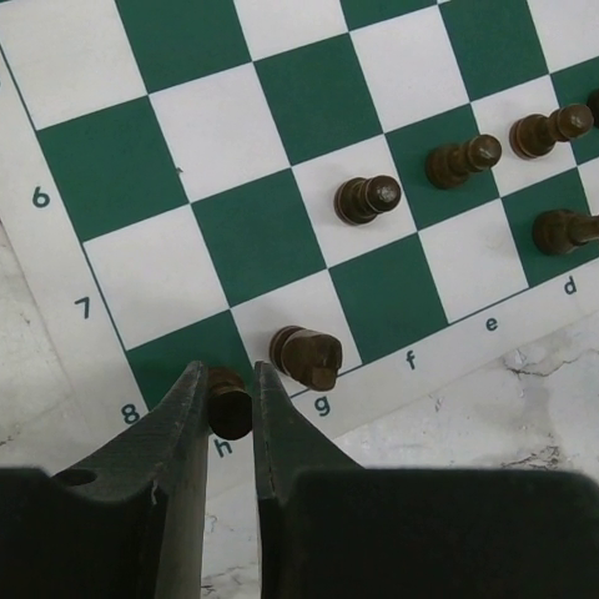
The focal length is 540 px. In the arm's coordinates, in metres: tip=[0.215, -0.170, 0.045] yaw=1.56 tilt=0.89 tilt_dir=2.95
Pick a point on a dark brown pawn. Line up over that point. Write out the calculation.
Dark brown pawn: at (457, 161)
Going straight down, the gripper lands at: (212, 361)
Error right in the image ~ 0.080 m
Error up in the image ~ 0.068 m
Image right, in the arm's axes = (cos(yaw), sin(yaw)) = (cos(1.56), sin(1.56)) = (0.011, 1.000)
Image up, in the arm's axes = (-sin(yaw), cos(yaw)) = (-1.000, 0.011)
Move = error right * image right + error up * image up = 0.080 * (0.011, 1.000) + 0.068 * (-1.000, 0.011) = (-0.067, 0.081) m
New position = tip + move = (0.215, -0.170) + (-0.067, 0.081) = (0.148, -0.089) m
Distance to move = sqrt((-0.067)**2 + 0.081**2) = 0.105 m
Lined up before moving (within 0.02 m)? 0.105 >= 0.02, so no
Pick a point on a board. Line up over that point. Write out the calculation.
Board: at (174, 124)
Going straight down, the gripper lands at: (212, 361)
Error right in the image ~ -0.014 m
Error up in the image ~ 0.078 m
Image right, in the arm's axes = (cos(yaw), sin(yaw)) = (cos(1.56), sin(1.56)) = (0.011, 1.000)
Image up, in the arm's axes = (-sin(yaw), cos(yaw)) = (-1.000, 0.011)
Move = error right * image right + error up * image up = -0.014 * (0.011, 1.000) + 0.078 * (-1.000, 0.011) = (-0.078, -0.013) m
New position = tip + move = (0.215, -0.170) + (-0.078, -0.013) = (0.137, -0.183) m
Distance to move = sqrt((-0.078)**2 + (-0.013)**2) = 0.079 m
Lined up before moving (within 0.02 m)? 0.079 >= 0.02, so no
